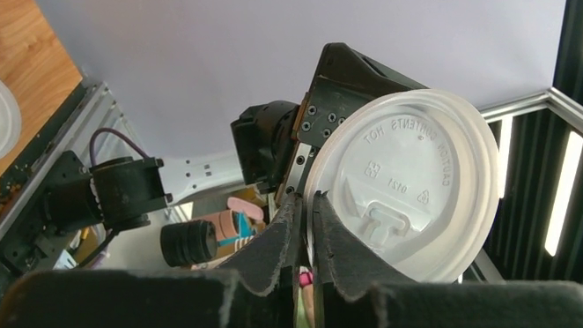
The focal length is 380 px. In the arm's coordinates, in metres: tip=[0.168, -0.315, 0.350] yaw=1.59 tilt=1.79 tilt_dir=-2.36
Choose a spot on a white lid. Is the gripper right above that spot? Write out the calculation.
White lid: at (403, 167)
Spot straight below the gripper: left of the picture
Gap right in the picture: about 0.002 m
Gap up in the picture: about 0.012 m
Picture right, in the arm's axes = (cos(yaw), sin(yaw)) = (cos(1.59), sin(1.59)) = (-0.019, 1.000)
Picture up, in the arm's axes = (-sin(yaw), cos(yaw)) = (-1.000, -0.019)
Move = gap right * picture right + gap up * picture up = 0.002 * (-0.019, 1.000) + 0.012 * (-1.000, -0.019) = (-0.012, 0.002) m
Goal = tip + move = (0.168, -0.315) + (-0.012, 0.002) = (0.156, -0.313) m
Length of the move = sqrt((-0.012)^2 + 0.002^2) = 0.012 m
Lined up (within 0.02 m)? 0.012 < 0.02, so yes
